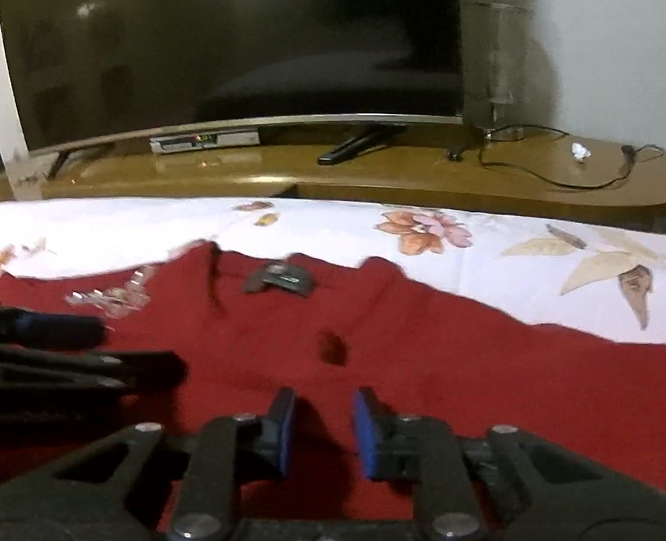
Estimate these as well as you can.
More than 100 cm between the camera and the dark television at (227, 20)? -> no
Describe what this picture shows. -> A dark gripper reaches over a red garment spread on a white floral cloth, with a television on a wooden stand behind it.
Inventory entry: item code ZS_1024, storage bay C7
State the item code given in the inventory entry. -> ZS_1024
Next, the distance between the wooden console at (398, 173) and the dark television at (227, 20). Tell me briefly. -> Looks like 44.7 cm.
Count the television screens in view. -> One
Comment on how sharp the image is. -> The image is somewhat soft and grainy, with the nearest parts looking blurry.
